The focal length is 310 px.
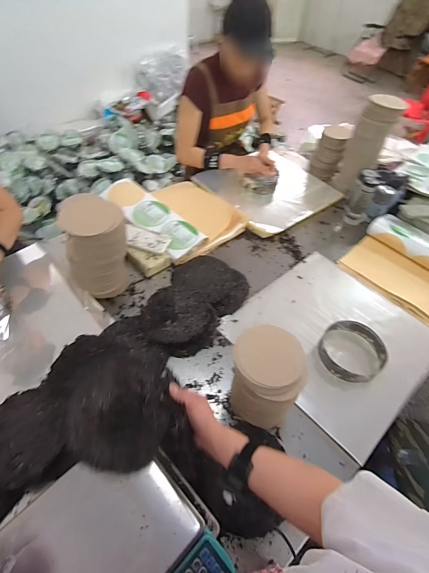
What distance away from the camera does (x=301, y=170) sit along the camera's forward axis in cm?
150.9

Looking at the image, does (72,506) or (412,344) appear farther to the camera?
(412,344)

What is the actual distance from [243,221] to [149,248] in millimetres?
380

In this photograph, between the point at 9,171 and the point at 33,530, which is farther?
the point at 9,171

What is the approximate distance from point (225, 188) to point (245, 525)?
1.283 metres

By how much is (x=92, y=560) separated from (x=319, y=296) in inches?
33.58

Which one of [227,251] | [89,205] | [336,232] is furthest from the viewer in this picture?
[336,232]

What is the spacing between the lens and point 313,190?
146.4cm

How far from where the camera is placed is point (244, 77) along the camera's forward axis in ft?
3.892

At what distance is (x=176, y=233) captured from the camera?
43.08 inches

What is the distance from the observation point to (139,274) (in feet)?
3.354

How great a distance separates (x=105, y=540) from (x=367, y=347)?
2.591 feet

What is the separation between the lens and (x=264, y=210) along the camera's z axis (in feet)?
4.308

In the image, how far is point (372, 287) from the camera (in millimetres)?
1032

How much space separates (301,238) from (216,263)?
407 mm

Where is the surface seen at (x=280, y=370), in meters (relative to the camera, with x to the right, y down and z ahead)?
(0.132, 0.168, 0.613)

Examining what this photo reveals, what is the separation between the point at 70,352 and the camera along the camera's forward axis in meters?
0.808

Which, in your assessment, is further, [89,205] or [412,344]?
[412,344]

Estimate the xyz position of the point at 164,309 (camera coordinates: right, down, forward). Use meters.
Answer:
(-0.144, 0.067, 0.883)

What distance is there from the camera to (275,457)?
465mm

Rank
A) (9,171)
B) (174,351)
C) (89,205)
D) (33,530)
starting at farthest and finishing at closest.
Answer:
(9,171)
(174,351)
(89,205)
(33,530)

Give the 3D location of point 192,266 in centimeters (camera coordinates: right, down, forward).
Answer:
(-7.3, -6.8, 103.8)

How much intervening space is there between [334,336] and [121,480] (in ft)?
2.228
